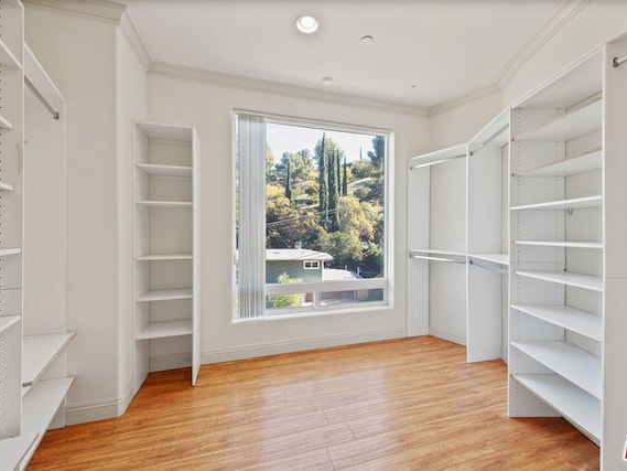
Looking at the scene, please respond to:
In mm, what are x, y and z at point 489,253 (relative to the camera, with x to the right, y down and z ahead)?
(1786, 179, 2796)

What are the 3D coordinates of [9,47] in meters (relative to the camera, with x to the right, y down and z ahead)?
(-1.26, -0.78, 1.23)

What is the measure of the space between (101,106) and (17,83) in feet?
2.50

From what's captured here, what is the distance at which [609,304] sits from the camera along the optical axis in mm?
1240

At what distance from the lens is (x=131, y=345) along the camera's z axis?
2.22 meters

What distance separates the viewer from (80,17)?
6.32 ft

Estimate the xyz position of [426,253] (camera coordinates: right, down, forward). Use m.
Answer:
(1.39, 0.22, 3.39)

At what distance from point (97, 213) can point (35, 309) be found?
703 mm

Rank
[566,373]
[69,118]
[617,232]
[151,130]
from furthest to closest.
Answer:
[151,130], [69,118], [566,373], [617,232]

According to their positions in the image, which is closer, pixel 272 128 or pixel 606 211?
pixel 606 211

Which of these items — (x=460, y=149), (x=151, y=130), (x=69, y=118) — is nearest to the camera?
(x=69, y=118)

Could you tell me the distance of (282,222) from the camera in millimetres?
3117

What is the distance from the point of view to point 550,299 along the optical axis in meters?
1.96

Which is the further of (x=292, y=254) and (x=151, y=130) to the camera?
(x=292, y=254)

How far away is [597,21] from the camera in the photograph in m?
1.68

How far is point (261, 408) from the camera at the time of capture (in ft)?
6.80

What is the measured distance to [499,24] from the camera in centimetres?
206

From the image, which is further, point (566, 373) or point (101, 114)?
point (101, 114)

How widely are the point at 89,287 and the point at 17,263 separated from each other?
753 mm

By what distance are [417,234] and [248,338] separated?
7.41ft

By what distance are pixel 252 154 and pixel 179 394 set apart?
2.21 metres

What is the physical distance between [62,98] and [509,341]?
11.1ft

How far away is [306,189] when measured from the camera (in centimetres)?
318
